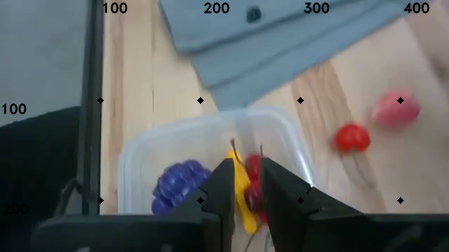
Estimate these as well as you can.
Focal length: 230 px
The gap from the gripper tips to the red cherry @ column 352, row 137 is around 11.4 centimeters.
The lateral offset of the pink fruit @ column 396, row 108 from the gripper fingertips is 12.4 centimeters right.
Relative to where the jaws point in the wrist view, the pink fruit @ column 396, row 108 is 0.7 centimeters up.
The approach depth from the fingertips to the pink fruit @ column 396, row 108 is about 7.6 centimeters.
